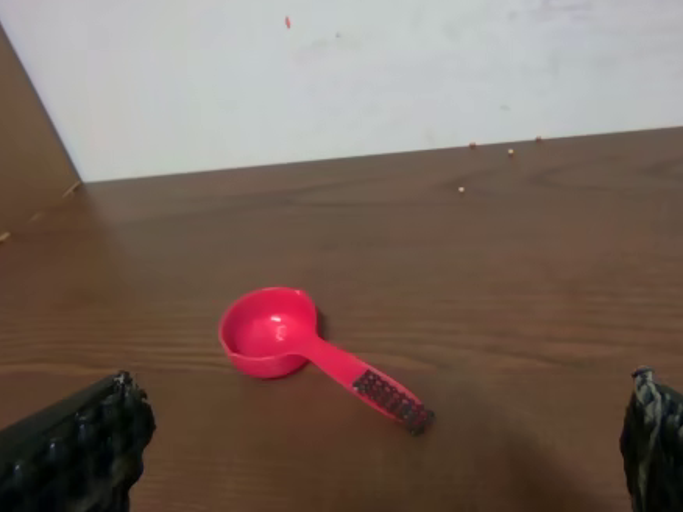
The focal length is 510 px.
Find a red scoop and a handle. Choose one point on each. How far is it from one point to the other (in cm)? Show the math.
Red scoop: pixel (267, 331), depth ~ 35.4 cm
Handle: pixel (357, 376), depth ~ 29.9 cm
Offset across the image ~ 6.9 cm
Depth offset = 35.4 - 29.9 = 5.5 cm
Straight-line distance = sqrt(offset across the image**2 + depth offset**2) = sqrt(6.9**2 + 5.5**2) = 8.8 cm
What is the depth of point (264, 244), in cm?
48.4
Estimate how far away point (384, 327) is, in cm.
35.8
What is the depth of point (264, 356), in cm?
31.7
